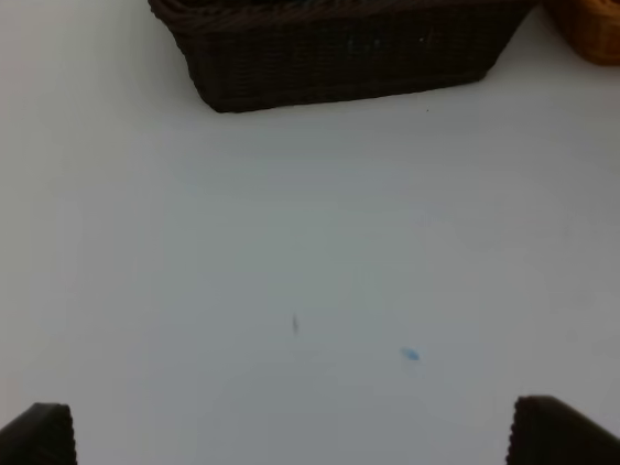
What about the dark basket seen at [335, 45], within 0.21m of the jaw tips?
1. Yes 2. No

2.

